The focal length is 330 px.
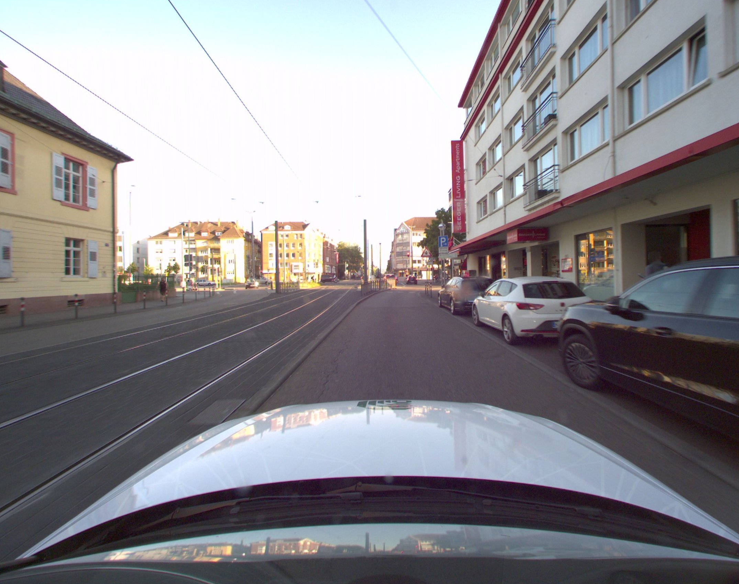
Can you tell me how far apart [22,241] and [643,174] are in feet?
74.8

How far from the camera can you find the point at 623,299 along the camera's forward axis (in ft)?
11.9

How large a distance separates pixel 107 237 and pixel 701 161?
25513mm

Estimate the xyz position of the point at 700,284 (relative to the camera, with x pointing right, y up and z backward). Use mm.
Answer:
(2886, 62, -2798)

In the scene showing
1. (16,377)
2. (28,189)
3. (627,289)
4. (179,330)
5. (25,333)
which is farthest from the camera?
(28,189)

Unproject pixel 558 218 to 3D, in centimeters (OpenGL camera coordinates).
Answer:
(671, 257, -1141)

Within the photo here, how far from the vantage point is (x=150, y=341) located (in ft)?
27.1

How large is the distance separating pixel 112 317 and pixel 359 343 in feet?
42.2

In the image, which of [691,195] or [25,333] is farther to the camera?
[25,333]

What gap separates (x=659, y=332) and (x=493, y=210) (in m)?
19.5

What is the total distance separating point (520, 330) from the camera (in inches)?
265

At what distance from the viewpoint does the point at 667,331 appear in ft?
9.85

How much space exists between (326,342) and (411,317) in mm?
4958

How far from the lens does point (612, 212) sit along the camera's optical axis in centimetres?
958

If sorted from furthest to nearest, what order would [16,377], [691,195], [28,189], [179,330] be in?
1. [28,189]
2. [179,330]
3. [691,195]
4. [16,377]

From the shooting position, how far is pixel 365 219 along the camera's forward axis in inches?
1184

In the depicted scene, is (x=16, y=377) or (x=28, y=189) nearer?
(x=16, y=377)

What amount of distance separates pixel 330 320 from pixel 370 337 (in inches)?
117

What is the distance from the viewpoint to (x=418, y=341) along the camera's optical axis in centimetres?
788

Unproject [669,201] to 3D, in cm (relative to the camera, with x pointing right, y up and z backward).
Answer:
(721, 215, -762)

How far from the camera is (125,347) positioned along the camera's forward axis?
7.58m

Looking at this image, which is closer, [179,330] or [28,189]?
[179,330]

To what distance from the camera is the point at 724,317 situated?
98.3 inches
